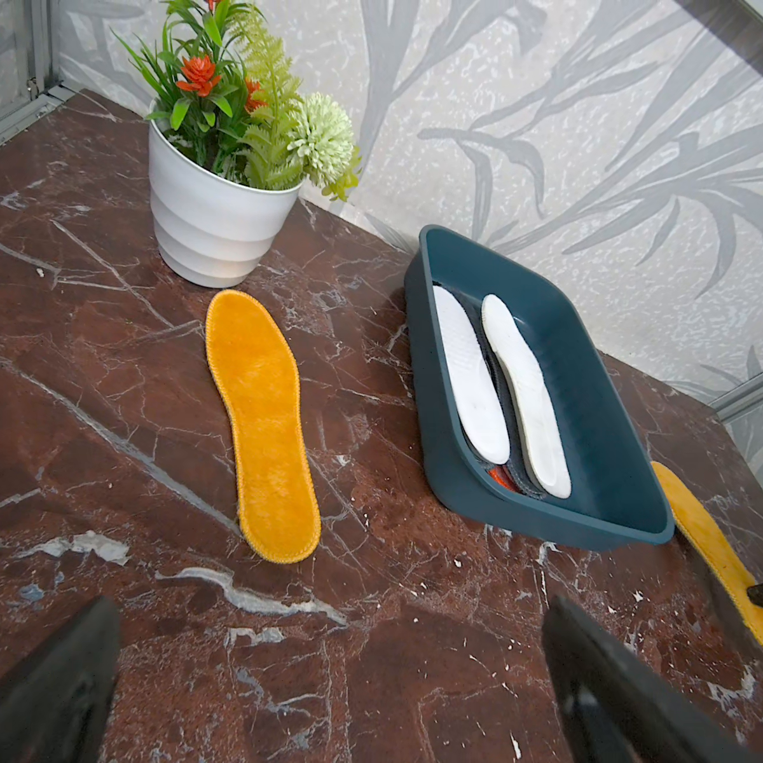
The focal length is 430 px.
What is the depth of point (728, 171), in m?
0.551
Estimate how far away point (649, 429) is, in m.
0.632
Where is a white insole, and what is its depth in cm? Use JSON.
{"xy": [479, 409], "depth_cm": 39.4}
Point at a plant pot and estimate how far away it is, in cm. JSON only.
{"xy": [220, 220], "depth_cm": 33.7}
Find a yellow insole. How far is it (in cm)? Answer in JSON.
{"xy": [250, 358], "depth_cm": 37.2}
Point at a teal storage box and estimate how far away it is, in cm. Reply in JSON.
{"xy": [471, 271], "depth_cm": 57.0}
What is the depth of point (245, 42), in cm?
31.7
